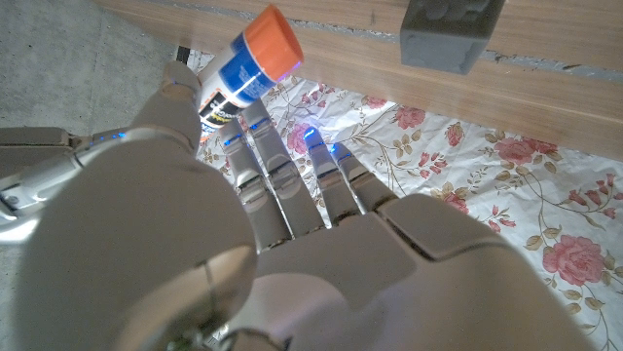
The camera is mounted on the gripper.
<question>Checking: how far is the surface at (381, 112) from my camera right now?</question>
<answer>about 20.7 inches</answer>
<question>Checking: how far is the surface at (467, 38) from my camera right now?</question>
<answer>about 5.5 inches</answer>
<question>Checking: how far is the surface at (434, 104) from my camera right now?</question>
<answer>about 17.1 inches</answer>
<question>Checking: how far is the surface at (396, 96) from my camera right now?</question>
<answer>about 18.2 inches</answer>
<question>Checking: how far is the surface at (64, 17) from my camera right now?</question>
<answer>about 21.2 inches</answer>
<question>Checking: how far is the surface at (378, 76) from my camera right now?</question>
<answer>about 15.6 inches</answer>
